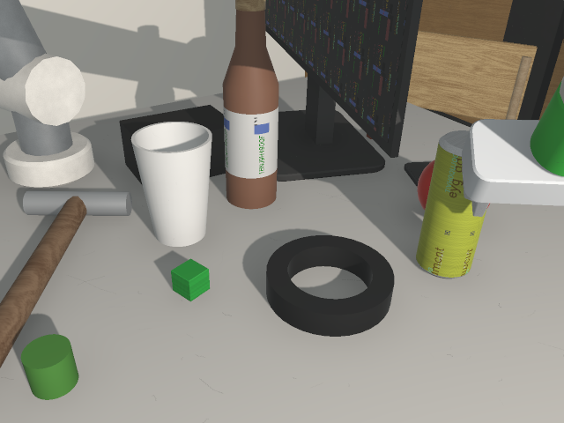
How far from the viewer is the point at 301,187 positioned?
64.8 cm

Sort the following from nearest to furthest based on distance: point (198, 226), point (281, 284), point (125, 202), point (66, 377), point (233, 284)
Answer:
point (66, 377) < point (281, 284) < point (233, 284) < point (198, 226) < point (125, 202)

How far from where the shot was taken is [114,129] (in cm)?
78.6

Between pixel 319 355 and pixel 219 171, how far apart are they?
32.3 cm

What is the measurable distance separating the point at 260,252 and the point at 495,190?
24.4 cm

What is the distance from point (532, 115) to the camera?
2.649 m

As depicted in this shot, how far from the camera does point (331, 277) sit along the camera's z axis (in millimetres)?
497

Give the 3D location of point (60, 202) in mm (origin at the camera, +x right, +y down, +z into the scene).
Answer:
(-240, -10, 561)

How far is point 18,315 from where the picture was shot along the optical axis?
0.413m

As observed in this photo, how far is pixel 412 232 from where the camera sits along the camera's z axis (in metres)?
0.567

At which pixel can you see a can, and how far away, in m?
(448, 215), 0.461 m

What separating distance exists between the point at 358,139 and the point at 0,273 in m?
0.488

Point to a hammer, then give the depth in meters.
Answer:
(51,249), 0.483 meters

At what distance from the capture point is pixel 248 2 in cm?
49.6

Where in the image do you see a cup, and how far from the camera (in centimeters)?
(175, 179), 48.3 centimeters

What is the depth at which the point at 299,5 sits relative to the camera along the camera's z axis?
0.707 m

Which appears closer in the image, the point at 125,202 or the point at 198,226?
the point at 198,226

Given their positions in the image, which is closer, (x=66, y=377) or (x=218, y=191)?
(x=66, y=377)

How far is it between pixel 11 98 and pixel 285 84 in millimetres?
534

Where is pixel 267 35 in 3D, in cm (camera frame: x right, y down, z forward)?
(-3.0, -36.3, 107.1)
